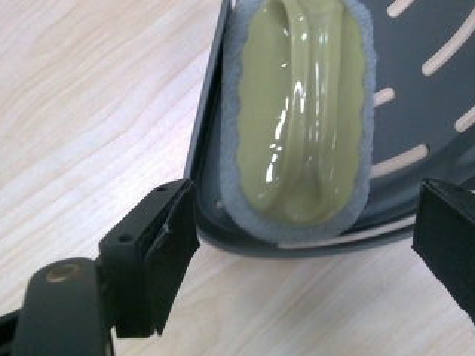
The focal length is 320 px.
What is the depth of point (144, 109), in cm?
18.3
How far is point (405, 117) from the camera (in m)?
0.20
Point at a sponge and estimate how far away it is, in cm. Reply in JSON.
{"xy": [297, 79], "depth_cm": 14.1}
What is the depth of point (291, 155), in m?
0.14
